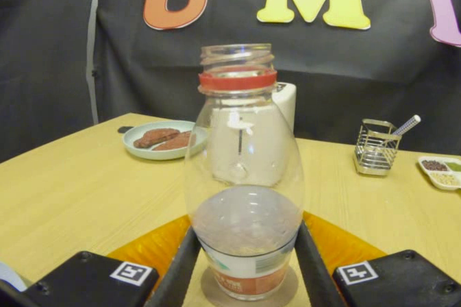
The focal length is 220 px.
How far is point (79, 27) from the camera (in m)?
0.71
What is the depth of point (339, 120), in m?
0.62
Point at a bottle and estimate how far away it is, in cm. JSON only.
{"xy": [244, 171], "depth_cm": 8.8}
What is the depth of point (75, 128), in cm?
80.9
